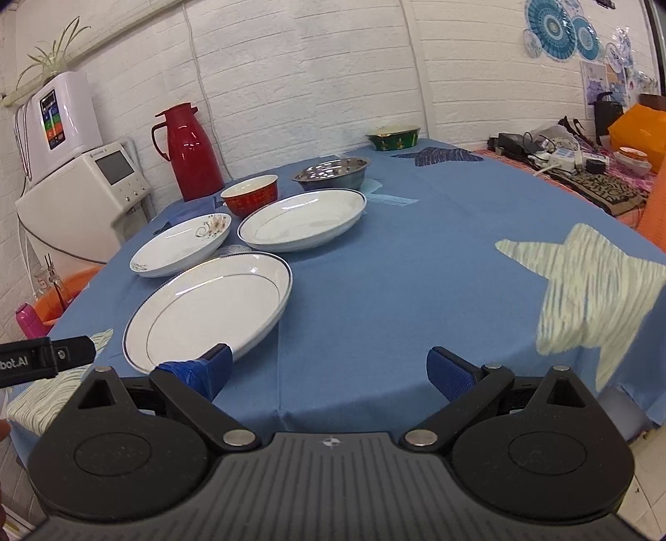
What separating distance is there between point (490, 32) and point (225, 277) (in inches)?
45.88

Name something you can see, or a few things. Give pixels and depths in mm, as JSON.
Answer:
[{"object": "big plate", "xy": [207, 310], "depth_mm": 295}]

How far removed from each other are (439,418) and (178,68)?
1.080 metres

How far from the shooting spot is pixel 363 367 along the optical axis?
20.6 cm

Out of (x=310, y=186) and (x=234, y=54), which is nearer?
(x=310, y=186)

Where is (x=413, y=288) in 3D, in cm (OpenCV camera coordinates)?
(7.1, 1.5, 26.8)

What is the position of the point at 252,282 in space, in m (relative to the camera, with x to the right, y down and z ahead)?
(-0.083, 0.011, 0.315)

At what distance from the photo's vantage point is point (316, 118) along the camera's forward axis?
2.895 feet

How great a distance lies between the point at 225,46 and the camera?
72.7cm

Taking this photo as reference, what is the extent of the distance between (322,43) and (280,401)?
966mm

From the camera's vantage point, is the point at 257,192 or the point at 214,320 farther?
the point at 257,192

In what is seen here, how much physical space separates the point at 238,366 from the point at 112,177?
82.0 centimetres

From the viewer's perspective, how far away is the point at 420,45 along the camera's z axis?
0.778m

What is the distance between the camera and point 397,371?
0.196m

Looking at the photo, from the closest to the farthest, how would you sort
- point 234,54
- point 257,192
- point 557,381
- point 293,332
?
point 557,381, point 293,332, point 257,192, point 234,54

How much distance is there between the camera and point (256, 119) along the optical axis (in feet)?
2.825

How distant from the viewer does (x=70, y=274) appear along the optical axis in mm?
762

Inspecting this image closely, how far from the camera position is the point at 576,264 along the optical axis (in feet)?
0.779
